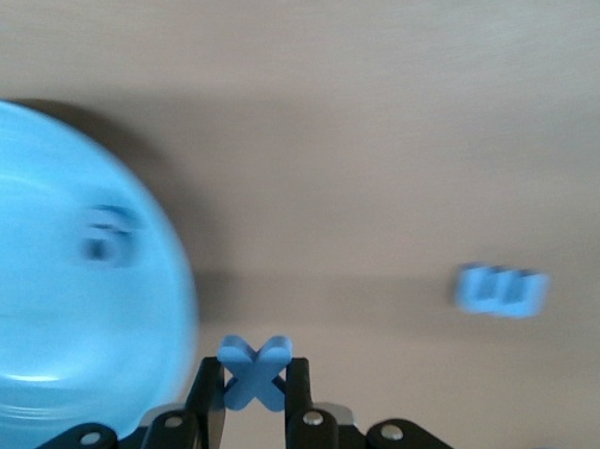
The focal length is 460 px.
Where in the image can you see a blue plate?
(x=7, y=332)
